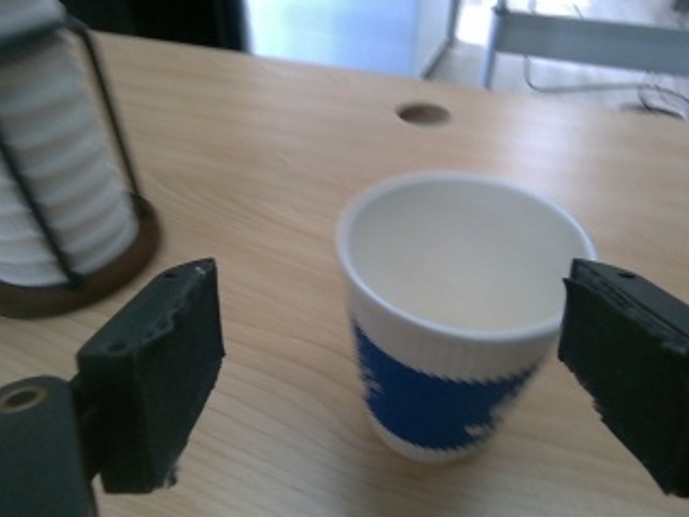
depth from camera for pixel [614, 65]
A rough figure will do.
approx. 159 cm
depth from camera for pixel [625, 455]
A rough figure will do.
approx. 19 cm
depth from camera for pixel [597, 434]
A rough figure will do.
approx. 20 cm
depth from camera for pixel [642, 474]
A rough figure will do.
approx. 18 cm
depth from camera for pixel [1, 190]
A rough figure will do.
approx. 21 cm
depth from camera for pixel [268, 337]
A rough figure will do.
approx. 23 cm
